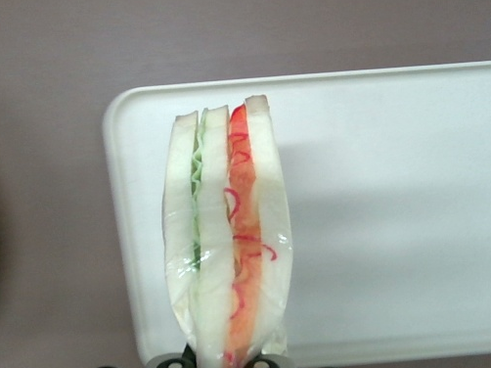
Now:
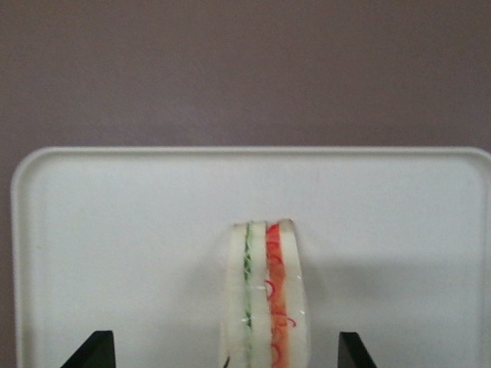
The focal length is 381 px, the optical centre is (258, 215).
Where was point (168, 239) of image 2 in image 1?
hidden
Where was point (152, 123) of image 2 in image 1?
[226, 57]
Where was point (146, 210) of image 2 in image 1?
hidden
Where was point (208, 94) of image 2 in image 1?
[277, 24]
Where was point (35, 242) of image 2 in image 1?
[131, 176]
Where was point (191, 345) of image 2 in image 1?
hidden
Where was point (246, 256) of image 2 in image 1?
moved
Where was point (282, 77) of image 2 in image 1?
[346, 2]
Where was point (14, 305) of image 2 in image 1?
[119, 232]
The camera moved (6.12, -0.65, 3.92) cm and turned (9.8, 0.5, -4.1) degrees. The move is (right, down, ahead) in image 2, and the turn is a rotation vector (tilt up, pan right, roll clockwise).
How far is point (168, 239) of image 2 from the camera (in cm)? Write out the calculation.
Same point in image 1: hidden, so can't triangulate
Depth ≈ 29.8 cm
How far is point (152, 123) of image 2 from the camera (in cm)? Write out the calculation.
Same point in image 1: (226, 57)
Lens distortion: small
With the camera's turn undone = (226, 57) rotated by (-9.8, -0.5, 4.1) degrees = (233, 127)
Parallax in x = 233 - 152 = 81 px
Pixels from centre = 233 - 258 = -25 px
Depth = (focal length * move right - pixels from centre * move ahead) / parallax = (381 * 6.12 - (-25) * 3.92) / 81 = (2331.72 - (-98)) / 81 = 2429.72 / 81 = 30.0 cm
